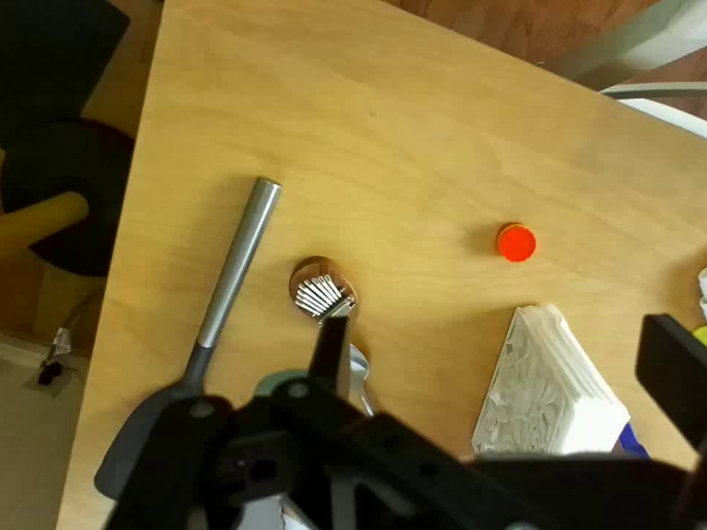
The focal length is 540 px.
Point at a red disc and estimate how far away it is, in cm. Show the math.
Position in the image: (517, 243)
Edges: (495, 242), (537, 242)
Apparent size = 537 - 495 = 42 px
Real size: about 3.7 cm
Depth = focal length * real size / apparent size = 540 * 3.7 / 42 = 47.6 cm
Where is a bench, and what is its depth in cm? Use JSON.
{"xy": [400, 148], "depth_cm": 45.8}
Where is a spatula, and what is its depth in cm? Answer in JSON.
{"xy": [197, 364], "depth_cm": 49.5}
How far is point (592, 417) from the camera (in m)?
0.358
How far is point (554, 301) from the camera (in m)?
0.506
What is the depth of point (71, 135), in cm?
127.8
